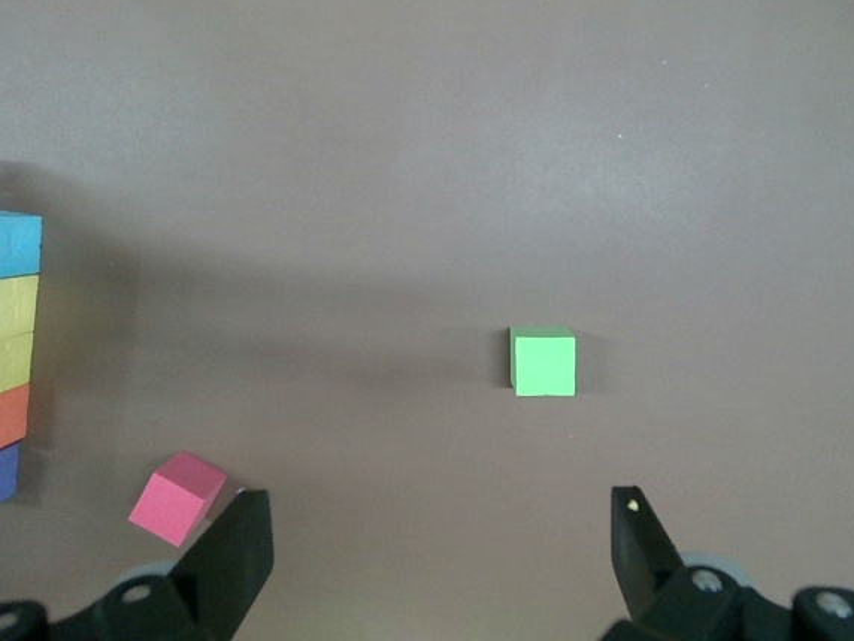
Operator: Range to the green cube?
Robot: 56.8 centimeters.
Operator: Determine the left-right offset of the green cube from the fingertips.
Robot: 7.5 centimeters right.
